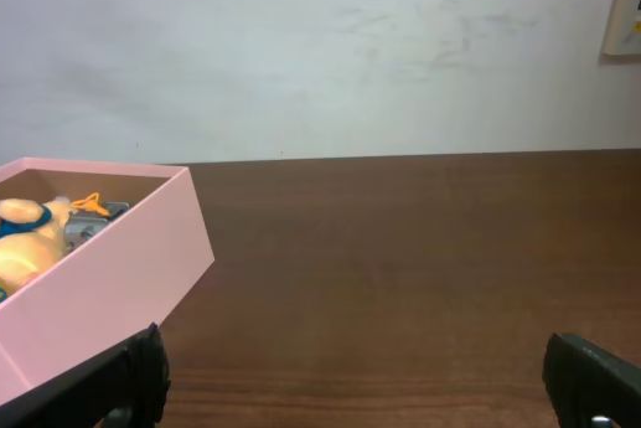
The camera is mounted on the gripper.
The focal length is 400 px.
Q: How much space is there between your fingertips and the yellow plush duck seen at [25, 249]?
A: 36.4 centimeters
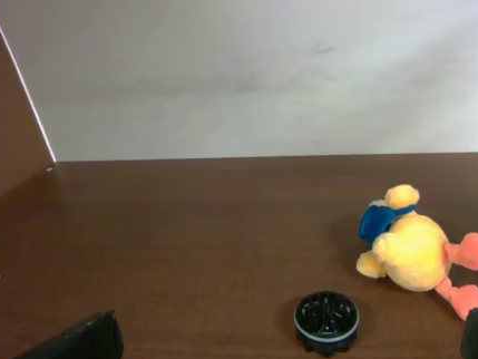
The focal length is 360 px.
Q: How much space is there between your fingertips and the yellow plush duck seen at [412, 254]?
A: 23.2 centimeters
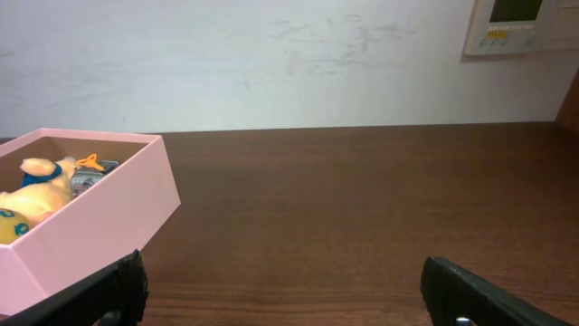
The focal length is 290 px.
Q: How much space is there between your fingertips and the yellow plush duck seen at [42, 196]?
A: 36.4 centimeters
